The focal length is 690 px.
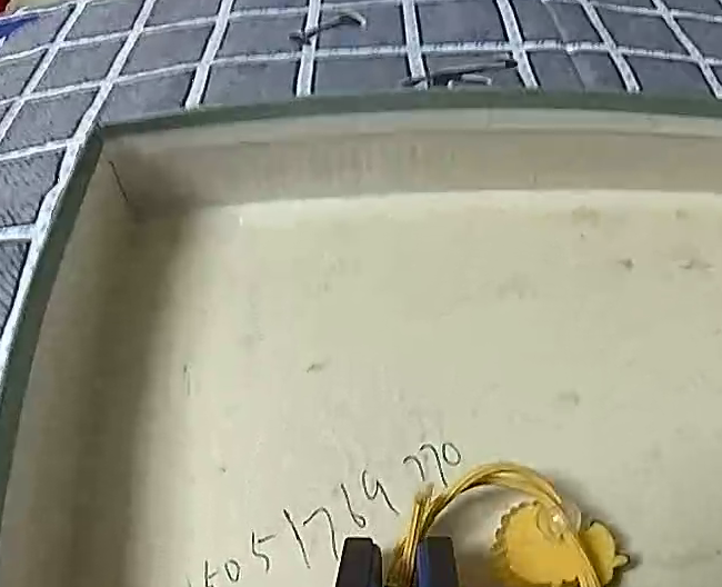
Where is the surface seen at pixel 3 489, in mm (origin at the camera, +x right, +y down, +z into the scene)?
(-67, 34, 111)

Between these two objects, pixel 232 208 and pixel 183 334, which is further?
pixel 232 208

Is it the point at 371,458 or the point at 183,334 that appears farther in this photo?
the point at 183,334

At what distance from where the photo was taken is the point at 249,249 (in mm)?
182

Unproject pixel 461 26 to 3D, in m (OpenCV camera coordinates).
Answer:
(0.038, -0.108, 0.259)

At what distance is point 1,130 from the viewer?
236 mm

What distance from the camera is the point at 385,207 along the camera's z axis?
0.619ft

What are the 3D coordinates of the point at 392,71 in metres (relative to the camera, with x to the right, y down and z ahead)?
(0.011, -0.080, 0.238)

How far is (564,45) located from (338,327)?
16.1 cm

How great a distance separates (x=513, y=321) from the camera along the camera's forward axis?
163 mm

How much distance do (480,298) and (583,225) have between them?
4.1 centimetres

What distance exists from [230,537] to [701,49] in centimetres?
26.0

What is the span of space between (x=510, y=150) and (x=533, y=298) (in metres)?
0.043

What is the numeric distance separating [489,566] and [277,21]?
229 mm

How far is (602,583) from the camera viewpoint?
0.114 metres

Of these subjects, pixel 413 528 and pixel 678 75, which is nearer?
pixel 413 528

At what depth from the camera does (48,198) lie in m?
0.206

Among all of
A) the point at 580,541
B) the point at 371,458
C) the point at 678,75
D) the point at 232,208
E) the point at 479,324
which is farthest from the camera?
the point at 678,75

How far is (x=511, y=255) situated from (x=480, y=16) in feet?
0.449

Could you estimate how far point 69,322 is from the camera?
0.145 meters

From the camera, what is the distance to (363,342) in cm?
16.0

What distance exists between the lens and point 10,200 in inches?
8.19

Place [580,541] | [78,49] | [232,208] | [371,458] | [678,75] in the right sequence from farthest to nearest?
1. [78,49]
2. [678,75]
3. [232,208]
4. [371,458]
5. [580,541]
